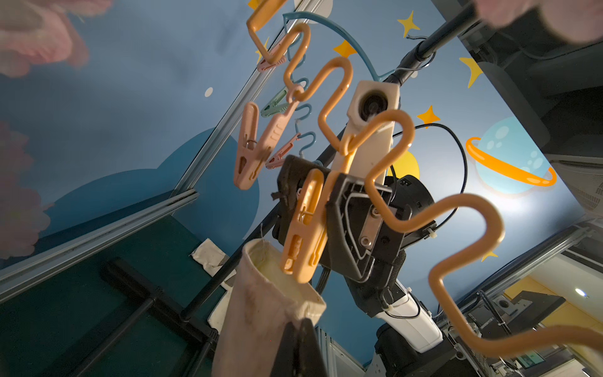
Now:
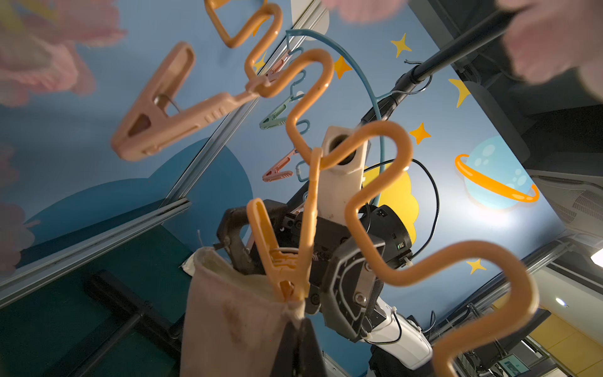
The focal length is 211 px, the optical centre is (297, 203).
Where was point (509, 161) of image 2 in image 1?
[524, 143]
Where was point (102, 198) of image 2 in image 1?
[114, 188]
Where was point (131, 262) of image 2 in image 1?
[143, 250]
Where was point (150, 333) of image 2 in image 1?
[163, 316]
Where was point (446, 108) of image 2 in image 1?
[456, 89]
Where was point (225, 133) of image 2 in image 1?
[229, 123]
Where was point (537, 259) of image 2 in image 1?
[552, 246]
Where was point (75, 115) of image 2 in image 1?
[82, 104]
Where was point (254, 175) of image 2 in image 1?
hidden
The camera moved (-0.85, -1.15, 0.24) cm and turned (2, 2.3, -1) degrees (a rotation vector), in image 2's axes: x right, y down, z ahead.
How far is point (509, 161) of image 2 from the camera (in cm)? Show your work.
Same point in image 1: (524, 143)
Lens distortion: small
Corrected for the turn = (524, 143) rotated by (-2, -2.3, 1) degrees = (506, 157)
Shift in y = 157 − 161 = -4 px, too small to triangulate
Depth ≈ 64.8 cm
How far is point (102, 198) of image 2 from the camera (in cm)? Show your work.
Same point in image 1: (114, 188)
Lens distortion: small
Corrected for the turn = (114, 188) rotated by (-2, -2.3, 1) degrees = (99, 192)
Shift in y = 192 − 198 = -6 px, too small to triangulate
Depth ≈ 42.4 cm
